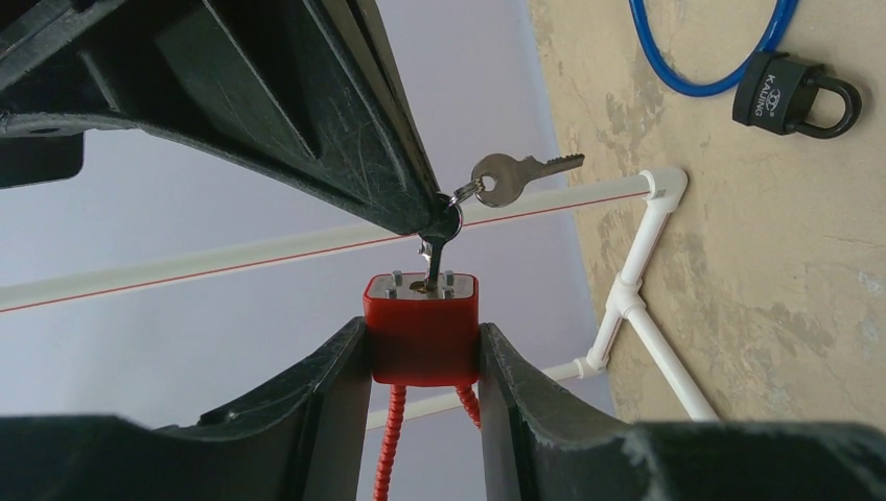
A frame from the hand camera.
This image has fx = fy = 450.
Suppose a cable pulls the black padlock near [783, 80] and the silver key near [512, 172] toward the lens at the same speed. Does the silver key near [512, 172] arrive first?
yes

From the camera's view, does putting your hand on the left side of the black padlock near [783, 80] and pushing move the black padlock near [783, 80] toward the silver key near [512, 172]?
no

From the camera's view, which of the two is not the rightmost: the black padlock near [783, 80] or the silver key near [512, 172]?
the silver key

Under the convention that brightness falls off with distance from the lens in a depth image, which object shows up more brightly, the silver key near [512, 172] or the black padlock near [783, 80]?
the silver key

